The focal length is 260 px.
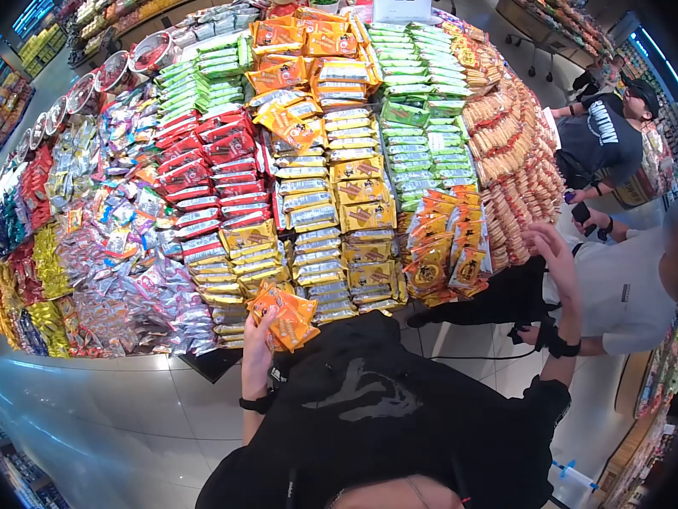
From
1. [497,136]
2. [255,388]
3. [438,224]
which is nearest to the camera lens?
[255,388]

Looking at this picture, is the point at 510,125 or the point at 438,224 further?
the point at 510,125

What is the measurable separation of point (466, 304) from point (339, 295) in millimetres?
1023

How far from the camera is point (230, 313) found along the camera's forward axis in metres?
0.71

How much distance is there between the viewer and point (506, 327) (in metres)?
1.63

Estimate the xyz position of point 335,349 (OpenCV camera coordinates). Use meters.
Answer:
(-0.007, 0.194, 0.509)

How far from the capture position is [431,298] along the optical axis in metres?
0.74

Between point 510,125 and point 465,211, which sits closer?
point 465,211

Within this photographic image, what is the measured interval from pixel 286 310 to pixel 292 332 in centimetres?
4.5

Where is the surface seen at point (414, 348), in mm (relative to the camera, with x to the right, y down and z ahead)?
(516, 630, 1621)

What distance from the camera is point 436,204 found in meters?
0.62

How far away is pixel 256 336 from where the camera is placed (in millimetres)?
454

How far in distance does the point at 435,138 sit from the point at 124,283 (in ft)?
3.42

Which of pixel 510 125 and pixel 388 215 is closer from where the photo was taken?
pixel 388 215

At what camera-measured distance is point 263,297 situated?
18.89 inches

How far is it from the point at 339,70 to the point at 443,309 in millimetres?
1453

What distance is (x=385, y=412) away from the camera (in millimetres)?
274

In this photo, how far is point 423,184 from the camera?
665mm

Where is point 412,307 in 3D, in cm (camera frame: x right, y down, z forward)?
(47.1, 33.6, 158.4)

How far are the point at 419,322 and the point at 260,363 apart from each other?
1339 millimetres

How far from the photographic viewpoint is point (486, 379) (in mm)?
1612

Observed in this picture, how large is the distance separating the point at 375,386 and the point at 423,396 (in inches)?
2.92

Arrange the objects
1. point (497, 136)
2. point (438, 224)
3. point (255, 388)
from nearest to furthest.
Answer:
point (255, 388) → point (438, 224) → point (497, 136)
